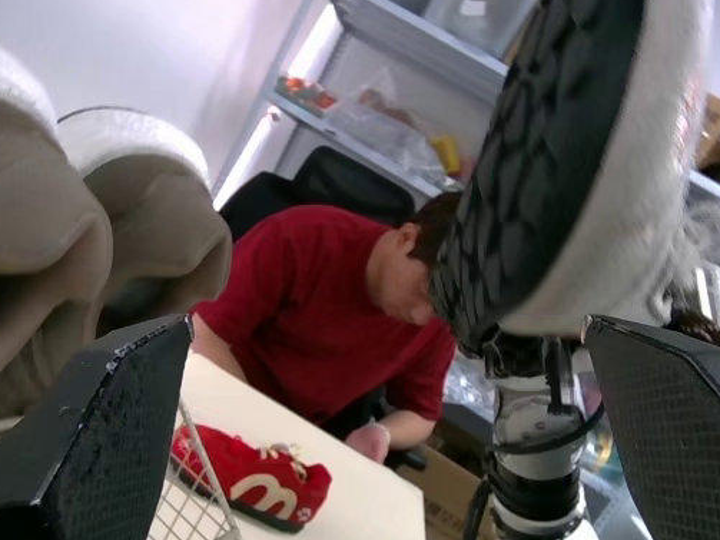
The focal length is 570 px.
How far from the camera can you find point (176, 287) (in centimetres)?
22.3

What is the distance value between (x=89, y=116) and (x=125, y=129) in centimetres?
1.7

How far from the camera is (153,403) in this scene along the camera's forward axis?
8.1cm

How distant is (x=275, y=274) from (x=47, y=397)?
90.0cm

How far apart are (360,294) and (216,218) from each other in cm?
74.6

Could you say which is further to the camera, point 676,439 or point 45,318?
point 45,318

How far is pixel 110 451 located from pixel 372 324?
3.061 ft

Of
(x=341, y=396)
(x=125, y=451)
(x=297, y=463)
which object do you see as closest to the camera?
(x=125, y=451)

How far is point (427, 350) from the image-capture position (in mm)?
1035

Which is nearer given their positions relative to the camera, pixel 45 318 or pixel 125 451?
pixel 125 451

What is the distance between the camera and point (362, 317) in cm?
98.7

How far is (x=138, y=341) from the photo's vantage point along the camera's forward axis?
0.078 metres

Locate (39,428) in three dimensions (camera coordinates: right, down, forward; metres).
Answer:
(-0.035, 0.017, 0.060)

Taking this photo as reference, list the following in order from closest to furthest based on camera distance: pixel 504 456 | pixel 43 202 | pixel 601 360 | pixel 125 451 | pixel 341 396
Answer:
1. pixel 125 451
2. pixel 601 360
3. pixel 43 202
4. pixel 504 456
5. pixel 341 396

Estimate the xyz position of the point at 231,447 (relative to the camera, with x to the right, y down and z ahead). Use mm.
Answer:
(-121, 167, 521)

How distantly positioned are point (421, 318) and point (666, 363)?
0.862 meters

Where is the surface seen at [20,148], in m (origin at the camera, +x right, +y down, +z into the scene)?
(-0.100, -0.036, 0.163)

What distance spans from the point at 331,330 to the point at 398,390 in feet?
0.646

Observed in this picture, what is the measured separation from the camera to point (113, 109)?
244 mm

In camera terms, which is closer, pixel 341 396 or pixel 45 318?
pixel 45 318

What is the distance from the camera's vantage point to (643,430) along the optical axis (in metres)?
0.086

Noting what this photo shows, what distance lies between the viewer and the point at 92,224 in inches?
6.69

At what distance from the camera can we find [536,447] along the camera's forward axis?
0.343m
